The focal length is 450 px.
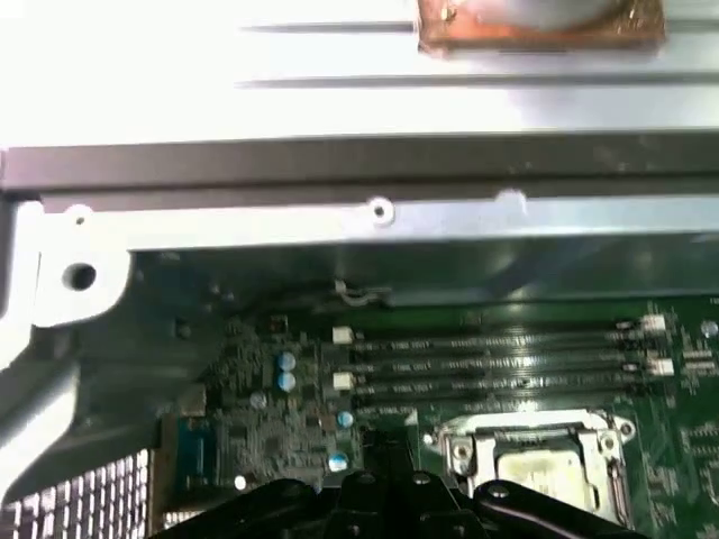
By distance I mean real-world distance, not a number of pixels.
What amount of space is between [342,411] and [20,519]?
0.12m

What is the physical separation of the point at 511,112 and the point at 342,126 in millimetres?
105

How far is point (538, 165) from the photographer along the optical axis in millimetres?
77

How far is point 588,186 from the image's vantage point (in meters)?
0.08

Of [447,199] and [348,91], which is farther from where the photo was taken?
[348,91]

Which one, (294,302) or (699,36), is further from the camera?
(699,36)

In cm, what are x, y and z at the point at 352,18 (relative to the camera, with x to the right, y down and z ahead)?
(-0.3, -16.3, 28.2)

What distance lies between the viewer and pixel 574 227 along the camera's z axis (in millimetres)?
76

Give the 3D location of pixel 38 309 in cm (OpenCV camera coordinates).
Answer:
(-5.2, 0.6, 7.2)

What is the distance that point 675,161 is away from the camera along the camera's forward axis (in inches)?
3.06

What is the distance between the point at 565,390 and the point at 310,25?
259 millimetres

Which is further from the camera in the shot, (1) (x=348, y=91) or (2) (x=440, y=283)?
(1) (x=348, y=91)

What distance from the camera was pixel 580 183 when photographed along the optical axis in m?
0.08

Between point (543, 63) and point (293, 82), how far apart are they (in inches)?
6.22

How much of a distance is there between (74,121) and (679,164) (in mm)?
298

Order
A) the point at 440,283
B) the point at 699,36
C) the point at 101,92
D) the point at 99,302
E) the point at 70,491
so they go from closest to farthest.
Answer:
1. the point at 99,302
2. the point at 70,491
3. the point at 440,283
4. the point at 101,92
5. the point at 699,36

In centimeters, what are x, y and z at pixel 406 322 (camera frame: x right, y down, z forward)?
(2.4, 2.4, 22.1)

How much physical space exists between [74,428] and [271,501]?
46 millimetres

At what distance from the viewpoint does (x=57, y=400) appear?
3.22 inches

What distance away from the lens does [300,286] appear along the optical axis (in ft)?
0.56

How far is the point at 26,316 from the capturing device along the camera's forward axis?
72 mm

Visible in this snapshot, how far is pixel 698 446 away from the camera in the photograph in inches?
8.38

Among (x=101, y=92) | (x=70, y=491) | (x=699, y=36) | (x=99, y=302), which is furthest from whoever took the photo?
(x=699, y=36)
